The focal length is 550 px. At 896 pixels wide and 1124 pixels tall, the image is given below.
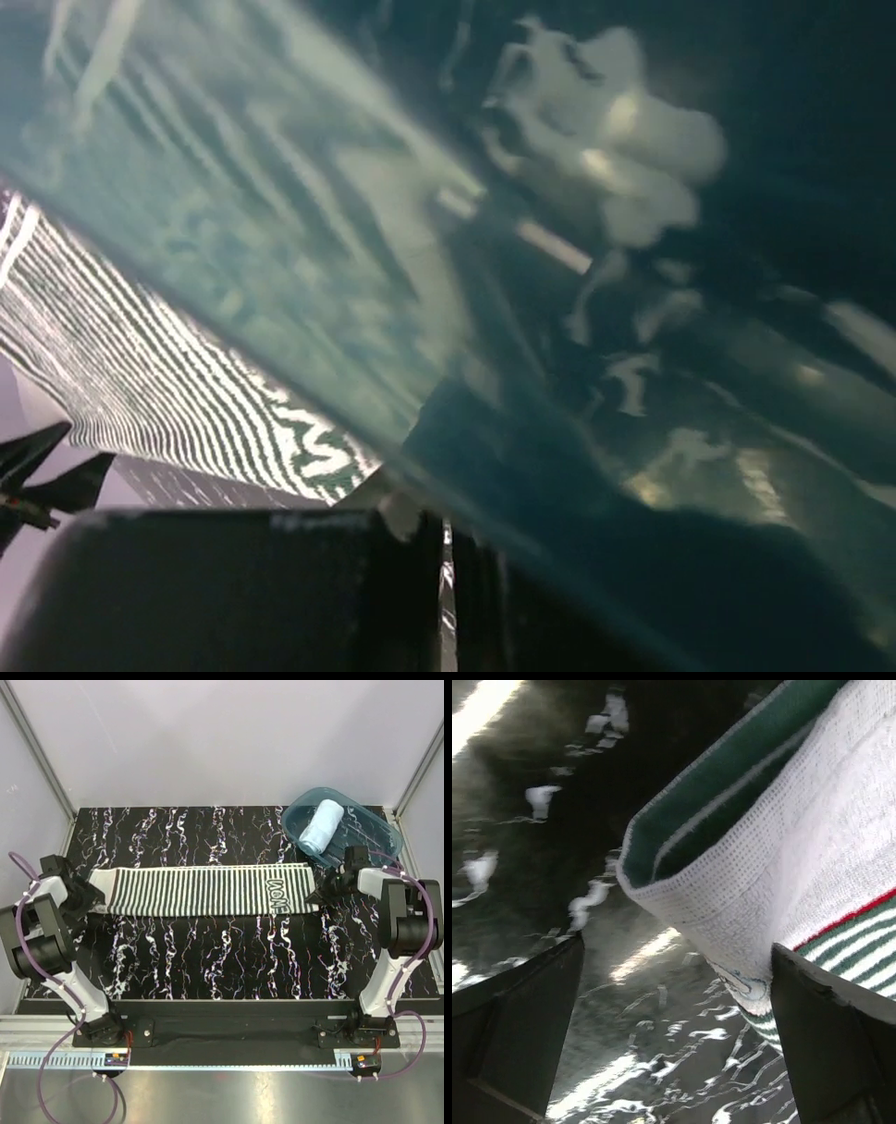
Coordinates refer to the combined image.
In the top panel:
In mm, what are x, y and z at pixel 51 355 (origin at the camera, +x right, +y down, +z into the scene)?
(-353, 13, 475)

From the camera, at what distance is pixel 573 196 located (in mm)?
95

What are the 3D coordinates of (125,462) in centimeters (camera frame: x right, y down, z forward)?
(-38.9, 14.3, 64.4)

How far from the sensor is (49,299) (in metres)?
0.360

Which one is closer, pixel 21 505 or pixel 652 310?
pixel 652 310

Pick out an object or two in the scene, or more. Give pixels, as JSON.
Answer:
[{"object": "striped towel", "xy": [154, 364]}]

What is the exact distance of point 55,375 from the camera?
52.0 centimetres

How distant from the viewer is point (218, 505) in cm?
45.5

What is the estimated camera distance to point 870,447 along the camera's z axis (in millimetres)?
90

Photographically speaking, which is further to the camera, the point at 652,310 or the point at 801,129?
the point at 652,310

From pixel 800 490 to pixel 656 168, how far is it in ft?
0.222

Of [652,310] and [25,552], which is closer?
[652,310]

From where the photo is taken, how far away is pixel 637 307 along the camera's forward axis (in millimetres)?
100

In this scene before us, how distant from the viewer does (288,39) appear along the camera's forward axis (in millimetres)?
111

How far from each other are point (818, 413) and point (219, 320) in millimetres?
198

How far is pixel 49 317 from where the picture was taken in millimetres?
386

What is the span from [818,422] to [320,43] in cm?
11.5

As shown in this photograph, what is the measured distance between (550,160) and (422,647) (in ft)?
0.251
